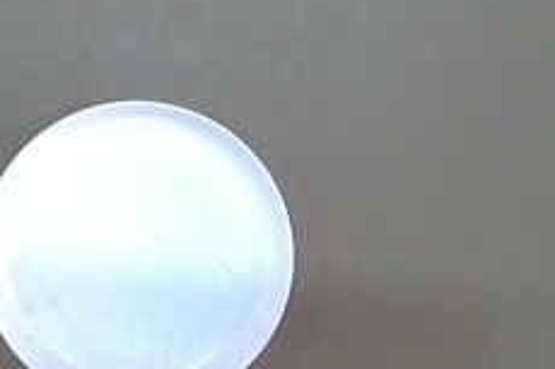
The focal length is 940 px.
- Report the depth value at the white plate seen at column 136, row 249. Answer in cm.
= 56.8
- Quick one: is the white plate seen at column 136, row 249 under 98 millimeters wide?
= no
